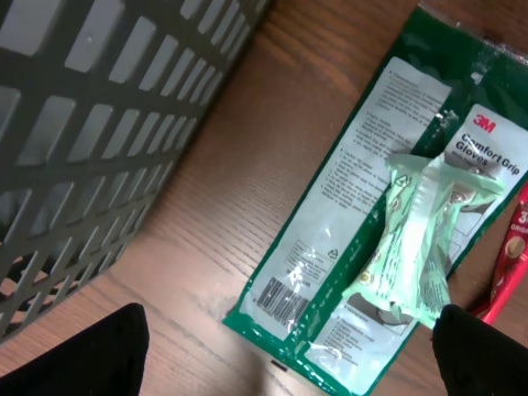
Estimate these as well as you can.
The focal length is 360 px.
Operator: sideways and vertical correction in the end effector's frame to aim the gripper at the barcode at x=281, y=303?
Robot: Left: 0.2 in; down: 5.3 in.
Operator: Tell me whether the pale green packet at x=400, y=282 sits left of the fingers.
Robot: no
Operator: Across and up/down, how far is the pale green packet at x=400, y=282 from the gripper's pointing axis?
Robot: Right: 3.1 in; down: 3.4 in.
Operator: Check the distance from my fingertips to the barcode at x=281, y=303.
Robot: About 8.1 in.
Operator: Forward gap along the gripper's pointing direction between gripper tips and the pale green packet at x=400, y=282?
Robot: 4.8 in.
